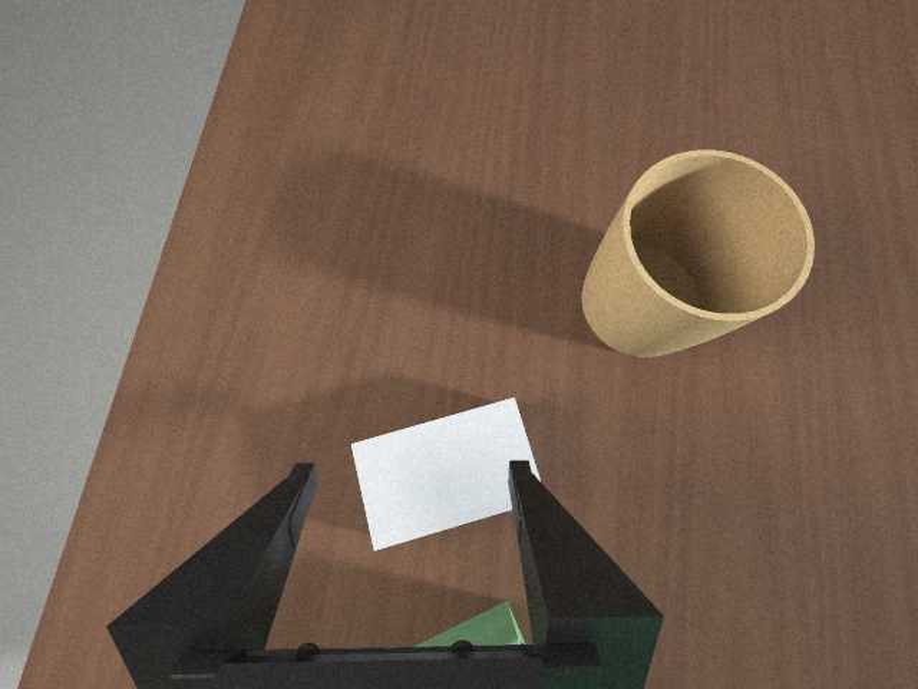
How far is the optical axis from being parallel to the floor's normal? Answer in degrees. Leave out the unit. 14
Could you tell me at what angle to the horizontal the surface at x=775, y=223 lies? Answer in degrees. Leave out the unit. 90
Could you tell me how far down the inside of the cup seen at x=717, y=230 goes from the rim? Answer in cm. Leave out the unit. 8
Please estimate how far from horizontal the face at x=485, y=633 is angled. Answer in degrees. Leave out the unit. 90
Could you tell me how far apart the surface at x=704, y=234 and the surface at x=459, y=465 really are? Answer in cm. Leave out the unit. 17
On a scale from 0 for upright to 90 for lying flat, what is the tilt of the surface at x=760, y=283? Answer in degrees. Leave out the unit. 1
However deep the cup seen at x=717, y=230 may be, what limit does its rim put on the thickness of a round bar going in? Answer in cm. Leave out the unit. 7
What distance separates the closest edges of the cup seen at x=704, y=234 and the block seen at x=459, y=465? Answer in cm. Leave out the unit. 6
